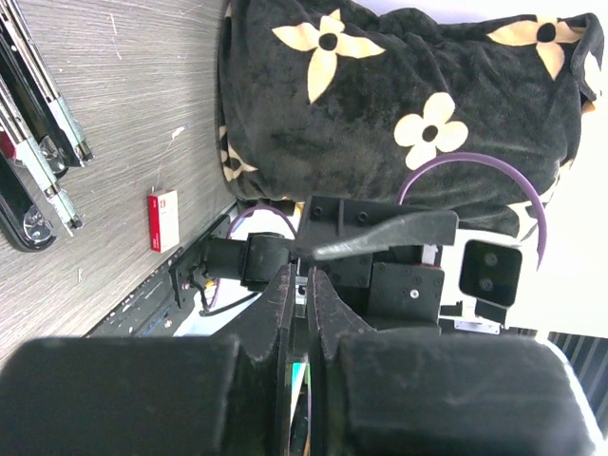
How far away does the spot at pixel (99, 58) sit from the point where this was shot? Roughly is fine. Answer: Looks like 13 inches.
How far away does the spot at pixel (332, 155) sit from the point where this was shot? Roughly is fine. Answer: Looks like 23 inches.
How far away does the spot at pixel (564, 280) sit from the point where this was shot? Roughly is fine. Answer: Looks like 30 inches.
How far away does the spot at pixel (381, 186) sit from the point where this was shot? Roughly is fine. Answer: Looks like 23 inches.
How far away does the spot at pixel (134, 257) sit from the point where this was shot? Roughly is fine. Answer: Looks like 16 inches.
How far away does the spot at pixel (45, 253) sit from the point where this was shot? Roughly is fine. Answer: Looks like 12 inches.
